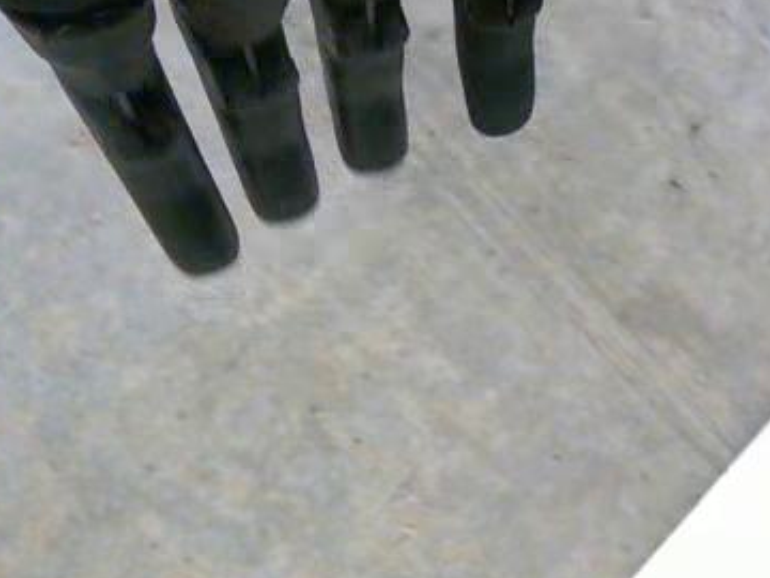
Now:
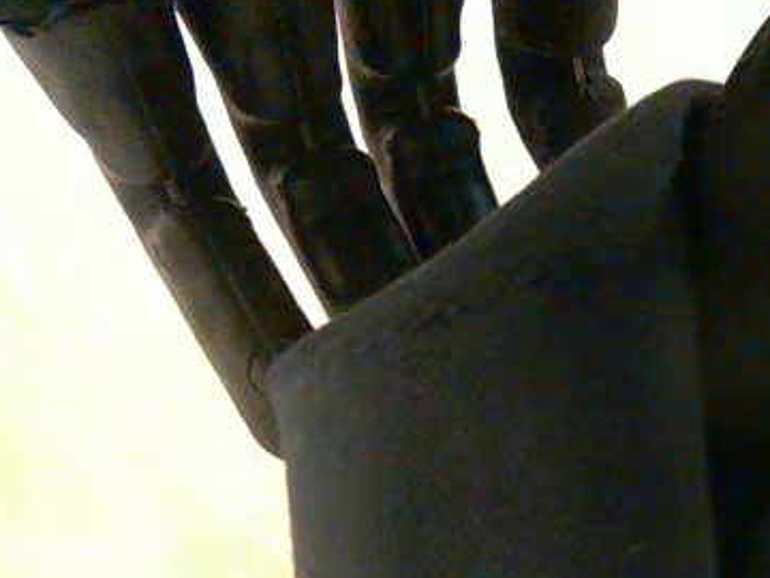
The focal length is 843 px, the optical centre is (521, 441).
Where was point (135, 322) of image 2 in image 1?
out of view
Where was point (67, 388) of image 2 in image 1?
out of view
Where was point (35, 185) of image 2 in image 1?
out of view
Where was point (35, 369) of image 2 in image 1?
out of view
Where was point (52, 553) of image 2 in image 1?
out of view
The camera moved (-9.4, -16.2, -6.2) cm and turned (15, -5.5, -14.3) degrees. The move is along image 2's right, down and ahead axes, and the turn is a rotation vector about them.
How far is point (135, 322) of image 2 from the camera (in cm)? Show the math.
Same point in image 1: out of view, so can't triangulate
Depth by eye: about 56.3 cm
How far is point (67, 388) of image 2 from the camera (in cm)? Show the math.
Same point in image 1: out of view, so can't triangulate
Depth by eye: about 54.8 cm
